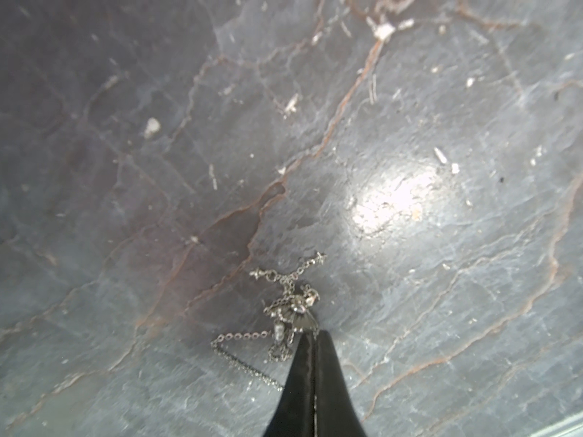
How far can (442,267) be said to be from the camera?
9.2 cm

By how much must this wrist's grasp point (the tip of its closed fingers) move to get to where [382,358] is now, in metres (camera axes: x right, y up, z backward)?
(0.031, -0.011, -0.011)

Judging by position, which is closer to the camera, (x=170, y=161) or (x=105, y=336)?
(x=170, y=161)

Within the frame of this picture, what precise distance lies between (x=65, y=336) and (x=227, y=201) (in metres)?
0.08

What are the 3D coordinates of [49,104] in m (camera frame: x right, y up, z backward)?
(-0.065, 0.029, -0.072)

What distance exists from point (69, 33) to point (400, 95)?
0.296 feet

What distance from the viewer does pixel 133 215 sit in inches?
3.25

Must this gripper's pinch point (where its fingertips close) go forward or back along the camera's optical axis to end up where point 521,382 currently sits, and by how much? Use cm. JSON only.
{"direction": "forward", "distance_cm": 2.1}

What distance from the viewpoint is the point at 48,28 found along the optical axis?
6.6 cm

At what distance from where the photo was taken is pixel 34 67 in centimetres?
6.9

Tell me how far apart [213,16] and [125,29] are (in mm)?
22

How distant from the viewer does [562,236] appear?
0.09 meters

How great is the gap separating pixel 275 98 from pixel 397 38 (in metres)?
0.04

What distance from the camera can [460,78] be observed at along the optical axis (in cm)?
7.0

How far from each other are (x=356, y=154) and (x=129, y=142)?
6.8 centimetres

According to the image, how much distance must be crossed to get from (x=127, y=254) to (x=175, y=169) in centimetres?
3.3

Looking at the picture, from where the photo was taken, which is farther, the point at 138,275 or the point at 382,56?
the point at 138,275

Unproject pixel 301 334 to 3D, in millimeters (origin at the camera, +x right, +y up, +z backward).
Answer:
(4, -44, -100)

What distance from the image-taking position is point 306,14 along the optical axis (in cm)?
6.5

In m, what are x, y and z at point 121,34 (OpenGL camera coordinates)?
(-0.043, 0.045, -0.066)

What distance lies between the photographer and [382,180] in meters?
0.08

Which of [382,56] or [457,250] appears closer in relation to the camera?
[382,56]

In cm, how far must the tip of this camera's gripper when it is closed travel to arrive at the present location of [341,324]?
1.4

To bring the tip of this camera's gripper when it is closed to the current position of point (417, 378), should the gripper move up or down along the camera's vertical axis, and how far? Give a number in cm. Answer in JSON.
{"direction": "down", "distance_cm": 2.3}

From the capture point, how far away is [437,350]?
10.7cm
